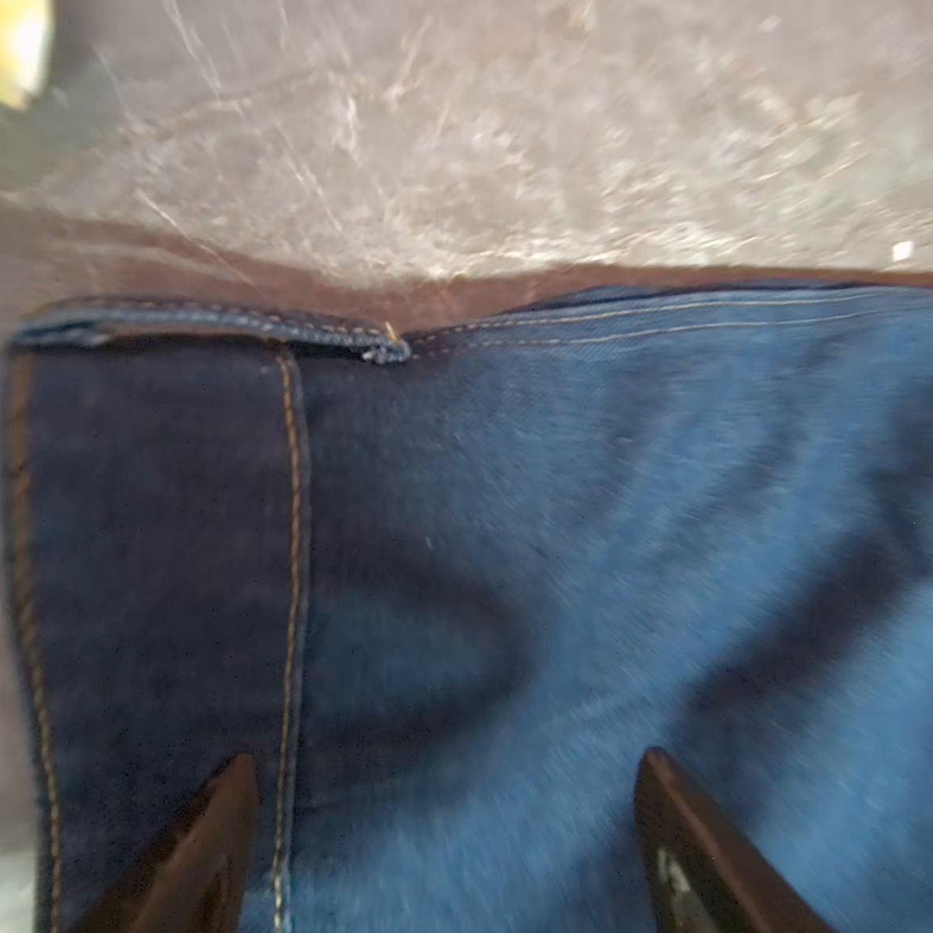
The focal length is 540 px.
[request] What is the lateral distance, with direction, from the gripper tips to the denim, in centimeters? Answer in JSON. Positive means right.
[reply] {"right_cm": 11.3}
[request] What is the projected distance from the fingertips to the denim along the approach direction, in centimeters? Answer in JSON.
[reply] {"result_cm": 7.4}
